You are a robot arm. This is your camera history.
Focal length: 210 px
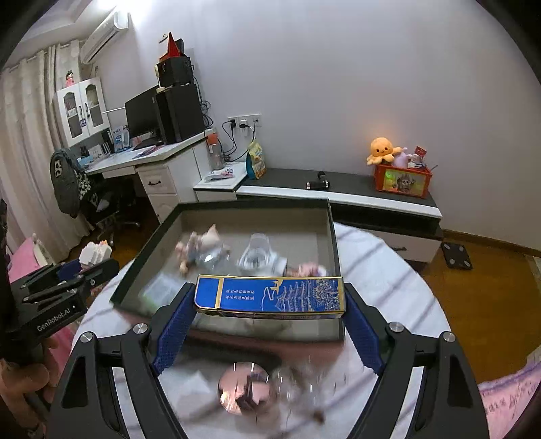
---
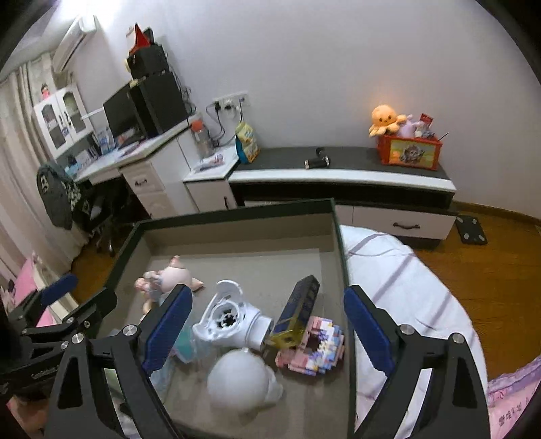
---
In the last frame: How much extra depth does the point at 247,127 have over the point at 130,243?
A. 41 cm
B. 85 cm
B
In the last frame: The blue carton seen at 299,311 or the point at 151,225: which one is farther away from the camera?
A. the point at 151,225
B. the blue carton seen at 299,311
A
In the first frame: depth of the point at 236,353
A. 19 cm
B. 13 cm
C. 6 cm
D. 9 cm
A
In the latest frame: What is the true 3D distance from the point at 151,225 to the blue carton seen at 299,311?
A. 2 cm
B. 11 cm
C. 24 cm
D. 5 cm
C
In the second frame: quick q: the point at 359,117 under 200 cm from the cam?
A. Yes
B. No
A
